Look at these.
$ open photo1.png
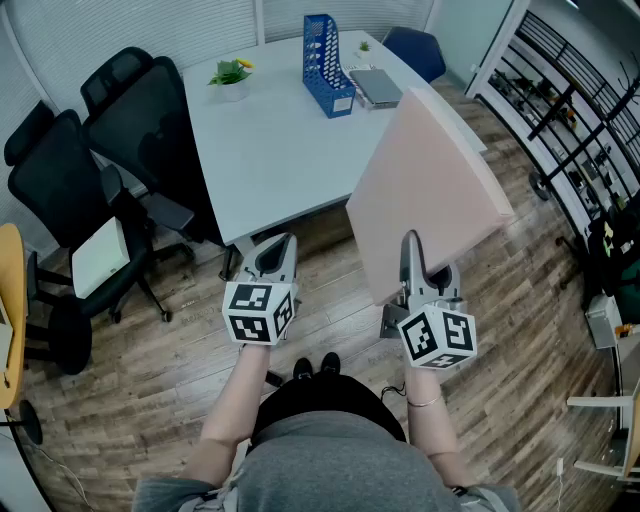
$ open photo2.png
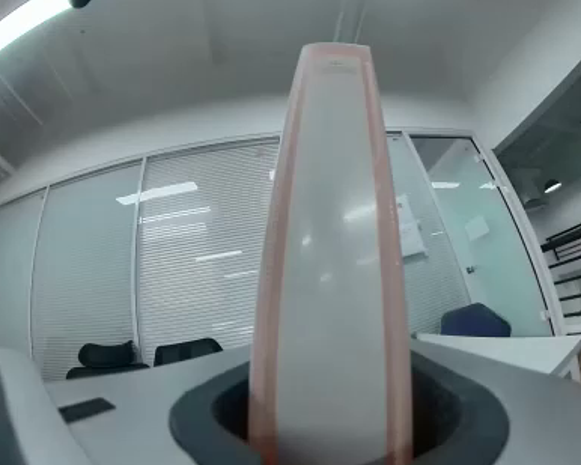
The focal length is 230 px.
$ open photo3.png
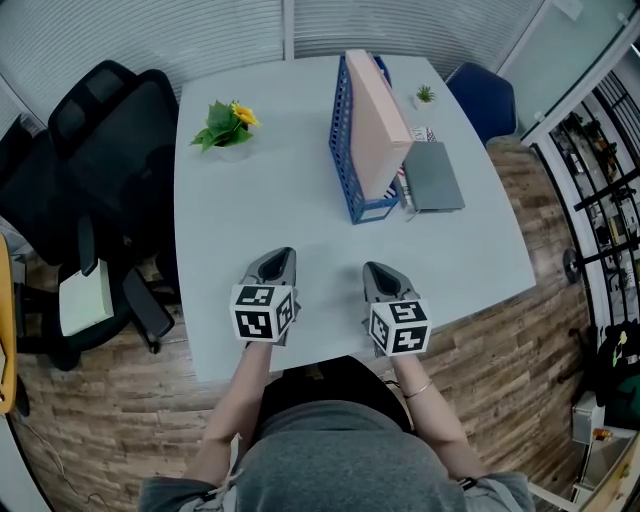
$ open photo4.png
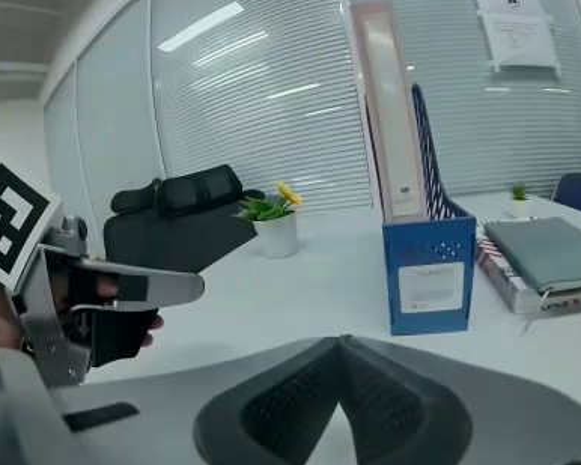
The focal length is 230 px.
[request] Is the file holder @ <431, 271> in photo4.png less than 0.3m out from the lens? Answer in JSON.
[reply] {"value": true}
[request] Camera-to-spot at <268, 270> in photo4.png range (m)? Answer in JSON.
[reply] {"value_m": 0.48}
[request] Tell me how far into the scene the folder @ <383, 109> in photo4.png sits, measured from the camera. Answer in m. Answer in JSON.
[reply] {"value_m": 0.17}
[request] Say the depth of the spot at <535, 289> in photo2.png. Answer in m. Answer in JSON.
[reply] {"value_m": 1.30}
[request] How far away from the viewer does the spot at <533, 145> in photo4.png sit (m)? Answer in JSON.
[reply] {"value_m": 0.53}
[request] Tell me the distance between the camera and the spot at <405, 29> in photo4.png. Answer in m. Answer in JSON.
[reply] {"value_m": 0.60}
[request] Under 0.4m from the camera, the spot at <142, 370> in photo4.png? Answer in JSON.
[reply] {"value": true}
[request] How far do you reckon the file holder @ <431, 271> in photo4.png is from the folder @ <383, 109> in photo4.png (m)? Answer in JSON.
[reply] {"value_m": 0.15}
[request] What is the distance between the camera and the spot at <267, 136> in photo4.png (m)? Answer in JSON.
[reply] {"value_m": 0.93}
